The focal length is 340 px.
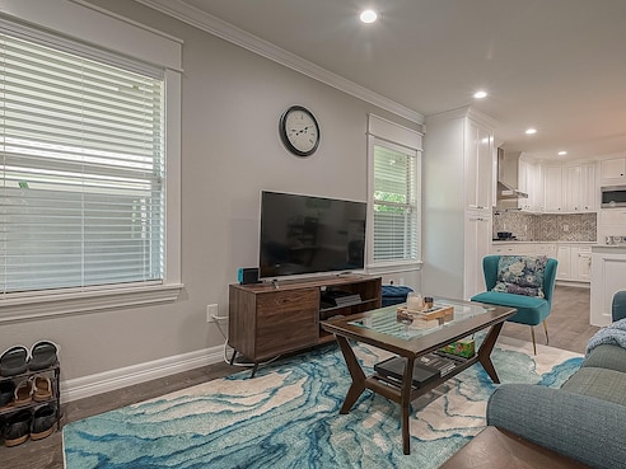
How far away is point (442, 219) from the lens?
14.1 ft

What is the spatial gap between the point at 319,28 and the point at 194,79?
41.5 inches

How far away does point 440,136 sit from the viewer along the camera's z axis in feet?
14.2

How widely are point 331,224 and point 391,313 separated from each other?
3.62ft

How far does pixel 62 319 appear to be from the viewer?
2101 mm

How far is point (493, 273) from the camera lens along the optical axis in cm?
341

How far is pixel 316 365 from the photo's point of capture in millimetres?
2565

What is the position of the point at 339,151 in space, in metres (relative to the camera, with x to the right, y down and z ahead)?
(0.29, -0.88, 3.57)

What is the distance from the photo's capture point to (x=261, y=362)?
2607mm

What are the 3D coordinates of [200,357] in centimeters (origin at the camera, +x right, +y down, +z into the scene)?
(-84, 93, 259)

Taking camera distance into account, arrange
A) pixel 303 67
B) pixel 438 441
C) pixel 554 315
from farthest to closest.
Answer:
pixel 554 315, pixel 303 67, pixel 438 441

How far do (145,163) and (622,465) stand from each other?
8.94 ft

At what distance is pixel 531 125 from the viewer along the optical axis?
15.2 feet

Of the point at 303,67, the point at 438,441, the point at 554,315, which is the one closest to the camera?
the point at 438,441

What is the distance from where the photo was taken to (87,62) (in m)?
2.23

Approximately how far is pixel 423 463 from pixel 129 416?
1.57 metres

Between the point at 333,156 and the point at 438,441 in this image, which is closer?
the point at 438,441

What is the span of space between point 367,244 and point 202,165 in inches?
78.1

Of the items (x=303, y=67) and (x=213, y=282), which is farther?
(x=303, y=67)

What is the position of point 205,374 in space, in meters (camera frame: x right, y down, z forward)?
(-0.76, 1.00, 2.45)

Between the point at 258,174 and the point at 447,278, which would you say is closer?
the point at 258,174

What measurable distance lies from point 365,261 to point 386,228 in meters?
0.60

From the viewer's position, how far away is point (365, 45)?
2876 millimetres
